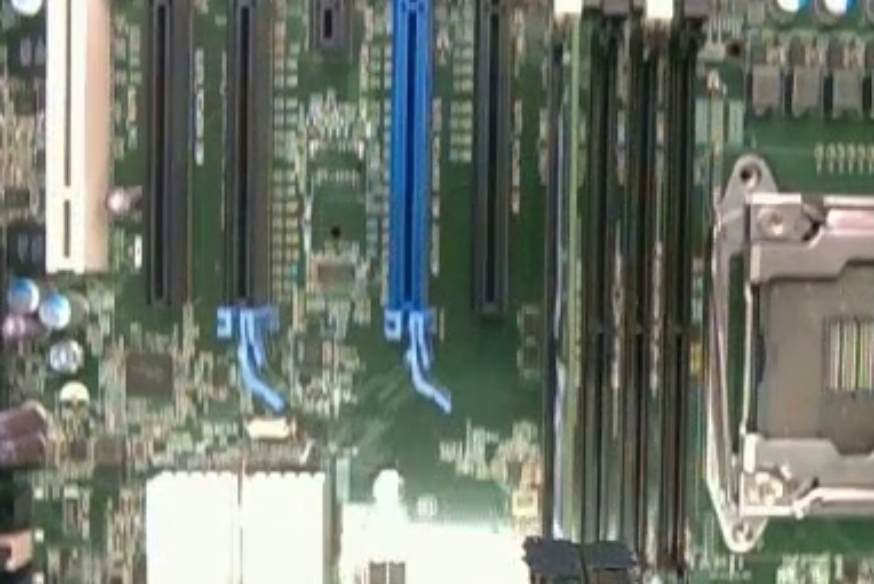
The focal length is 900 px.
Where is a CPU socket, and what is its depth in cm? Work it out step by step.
Pixel: (852, 333)
Opposite edges: (859, 198), (859, 516)
Size in the image = 516 − 198 = 318 px
Actual size ≈ 8.4 cm
Distance from the camera = focal length × actual size / size in the image = 900 × 8.4 / 318 = 23.8 cm
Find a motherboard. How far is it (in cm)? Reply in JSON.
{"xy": [653, 152], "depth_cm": 23.5}
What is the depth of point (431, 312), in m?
0.234
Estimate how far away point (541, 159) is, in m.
0.236
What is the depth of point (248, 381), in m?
0.217
